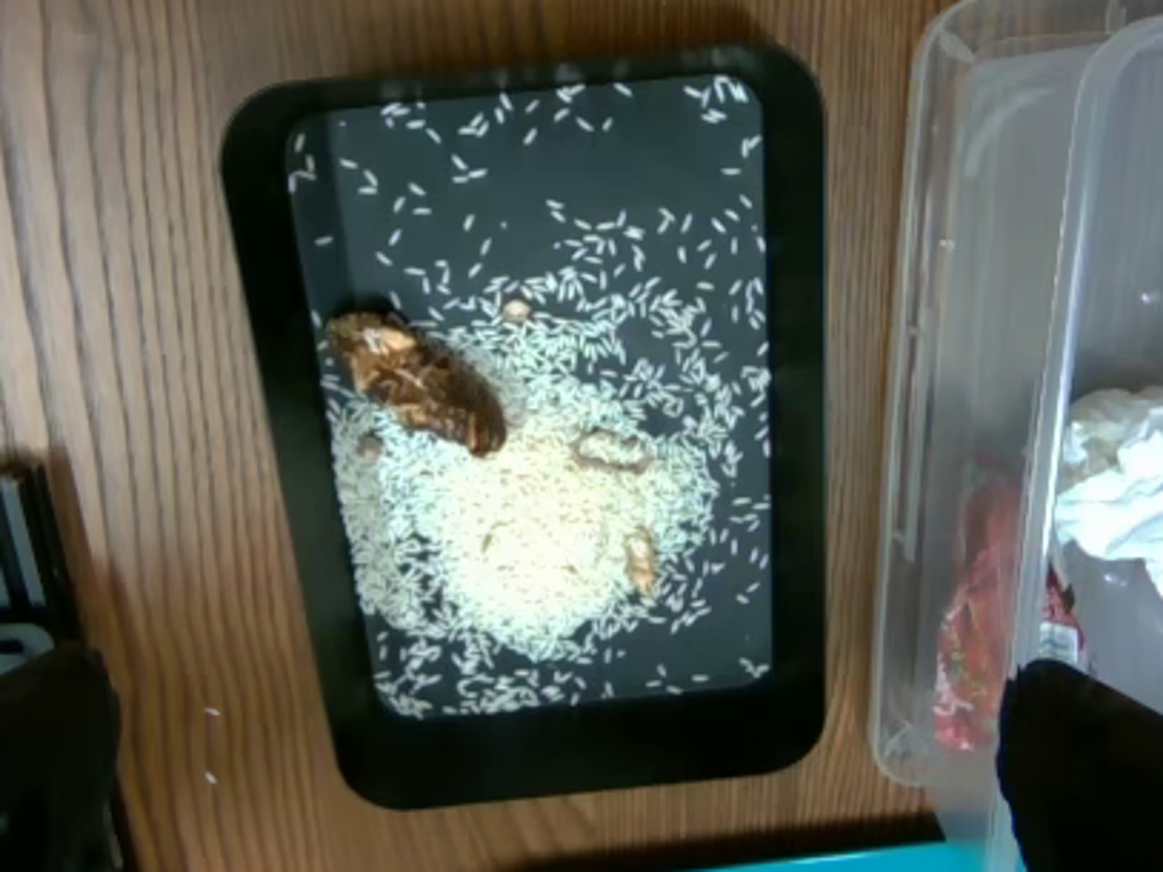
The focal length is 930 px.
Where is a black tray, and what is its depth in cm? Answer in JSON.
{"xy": [741, 724], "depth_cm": 39.5}
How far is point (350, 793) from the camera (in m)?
0.404
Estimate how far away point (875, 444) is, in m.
0.363
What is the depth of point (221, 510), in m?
0.359
